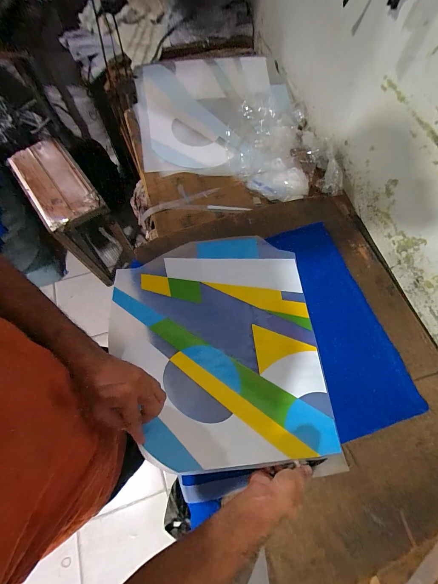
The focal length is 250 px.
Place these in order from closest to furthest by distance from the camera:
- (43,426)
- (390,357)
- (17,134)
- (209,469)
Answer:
(43,426) < (209,469) < (390,357) < (17,134)

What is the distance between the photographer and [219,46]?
3.336ft

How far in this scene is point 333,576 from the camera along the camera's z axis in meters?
0.43

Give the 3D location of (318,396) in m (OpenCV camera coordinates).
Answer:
(0.213, 0.224, 0.537)

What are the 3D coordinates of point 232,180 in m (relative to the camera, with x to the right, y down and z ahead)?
(0.043, -0.350, 0.781)

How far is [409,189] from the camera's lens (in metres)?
0.60

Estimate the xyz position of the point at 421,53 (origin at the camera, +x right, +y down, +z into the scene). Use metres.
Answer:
(0.406, -0.478, 0.501)

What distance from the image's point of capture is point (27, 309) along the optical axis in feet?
1.10

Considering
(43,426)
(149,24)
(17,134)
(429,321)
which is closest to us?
(43,426)

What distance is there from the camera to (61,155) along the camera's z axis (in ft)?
3.54

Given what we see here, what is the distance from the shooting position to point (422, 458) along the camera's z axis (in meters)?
0.50

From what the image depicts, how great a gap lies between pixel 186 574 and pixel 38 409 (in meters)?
0.25

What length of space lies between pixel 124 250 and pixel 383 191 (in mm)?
1318

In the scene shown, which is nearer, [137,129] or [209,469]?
[209,469]

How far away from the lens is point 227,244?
65.0cm

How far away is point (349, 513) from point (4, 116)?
77.87 inches

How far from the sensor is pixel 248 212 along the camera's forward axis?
2.390 feet

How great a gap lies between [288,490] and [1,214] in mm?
1399

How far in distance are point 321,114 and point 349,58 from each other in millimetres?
151

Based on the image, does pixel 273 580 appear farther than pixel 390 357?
No

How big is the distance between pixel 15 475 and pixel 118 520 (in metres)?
1.19

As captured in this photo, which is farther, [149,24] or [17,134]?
[17,134]

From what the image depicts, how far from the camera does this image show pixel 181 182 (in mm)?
776
